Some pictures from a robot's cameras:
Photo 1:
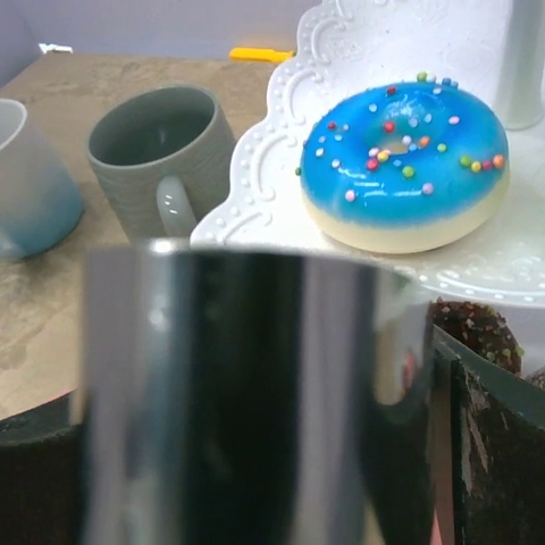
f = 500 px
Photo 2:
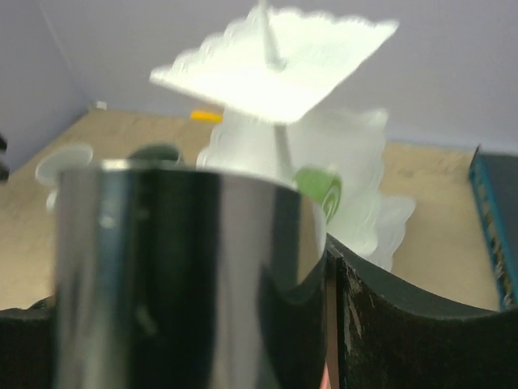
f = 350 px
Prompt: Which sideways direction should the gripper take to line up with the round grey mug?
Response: Left

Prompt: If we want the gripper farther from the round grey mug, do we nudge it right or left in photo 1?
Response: Right

